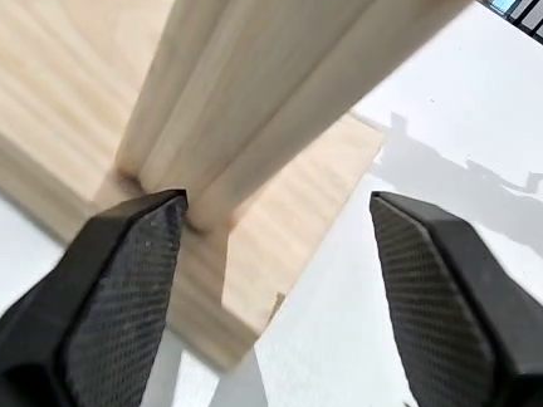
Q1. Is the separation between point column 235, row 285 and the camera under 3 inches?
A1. No

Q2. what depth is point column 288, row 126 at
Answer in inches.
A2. 3 inches

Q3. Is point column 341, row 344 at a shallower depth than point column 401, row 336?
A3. No

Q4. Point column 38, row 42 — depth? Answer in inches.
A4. 6 inches

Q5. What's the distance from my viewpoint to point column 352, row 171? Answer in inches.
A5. 7 inches

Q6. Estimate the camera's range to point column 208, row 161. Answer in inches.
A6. 4 inches

